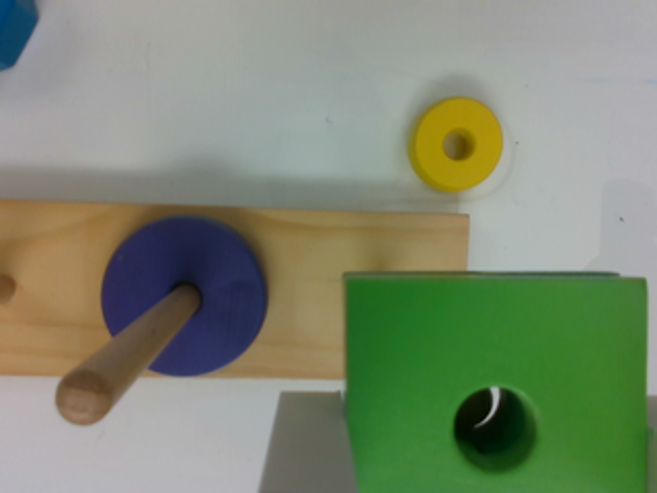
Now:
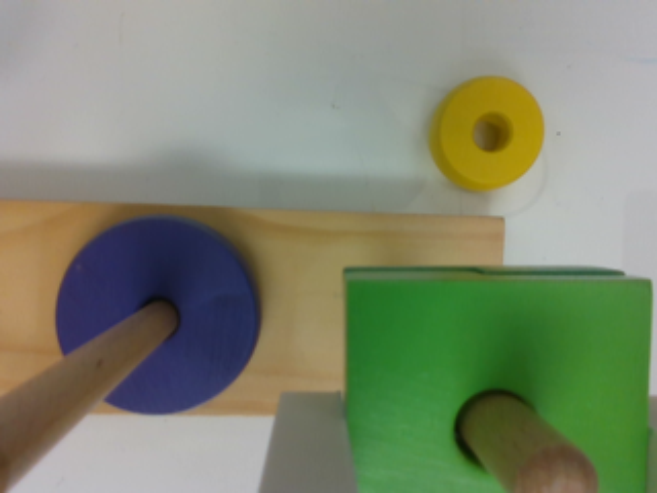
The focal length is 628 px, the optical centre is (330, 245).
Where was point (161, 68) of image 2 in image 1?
[182, 90]
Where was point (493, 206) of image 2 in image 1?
[460, 204]
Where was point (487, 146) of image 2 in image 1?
[455, 156]
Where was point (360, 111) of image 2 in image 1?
[349, 125]
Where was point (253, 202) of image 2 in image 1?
[260, 202]
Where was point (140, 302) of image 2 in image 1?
[170, 286]
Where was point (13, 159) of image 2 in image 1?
[59, 167]
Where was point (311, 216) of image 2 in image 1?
[308, 215]
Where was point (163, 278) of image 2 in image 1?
[188, 266]
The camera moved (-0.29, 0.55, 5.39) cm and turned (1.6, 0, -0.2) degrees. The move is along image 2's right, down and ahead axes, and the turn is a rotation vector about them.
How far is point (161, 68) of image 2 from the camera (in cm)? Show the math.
Same point in image 1: (182, 90)
Lens distortion: small
Without the rotation = (182, 90) rotated by (-1.6, 0, 0.2) degrees = (183, 108)
Shift in y = 108 − 68 = 40 px
Pixels from centre = 108 − 245 = -137 px
Depth = (focal length × move down − pixels from centre × move ahead) ÷ shift = (628 × 0.55 − (-137) × 5.39) ÷ 40 = (345.4 − (-738.43)) ÷ 40 = 1083.83 ÷ 40 = 27.1 cm
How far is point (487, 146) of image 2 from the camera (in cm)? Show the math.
Same point in image 1: (455, 156)
Lens distortion: small
Without the rotation = (455, 156) rotated by (-1.6, 0, 0.2) degrees = (455, 174)
Shift in x = 455 − 487 = -32 px
Pixels from centre = 455 − 330 = 125 px
Depth = (focal length × move right − pixels from centre × move ahead) ÷ shift = (628 × (-0.29) − 125 × 5.39) ÷ (-32) = (-182.12 − 673.75) ÷ (-32) = -855.87 ÷ (-32) = 26.7 cm
